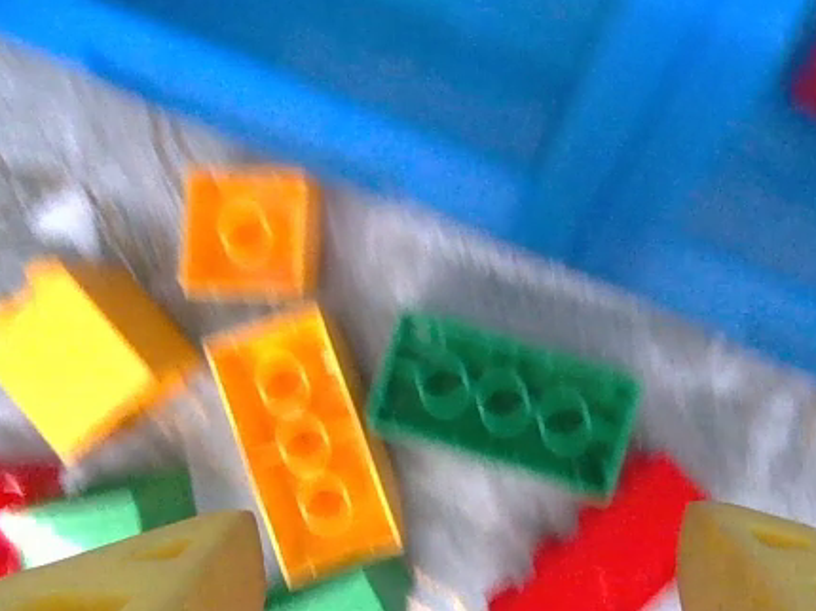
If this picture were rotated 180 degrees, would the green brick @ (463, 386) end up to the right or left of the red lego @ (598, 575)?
right
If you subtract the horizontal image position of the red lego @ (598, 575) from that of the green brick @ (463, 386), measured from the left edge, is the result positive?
no
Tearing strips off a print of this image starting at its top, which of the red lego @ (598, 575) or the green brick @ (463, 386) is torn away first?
the green brick
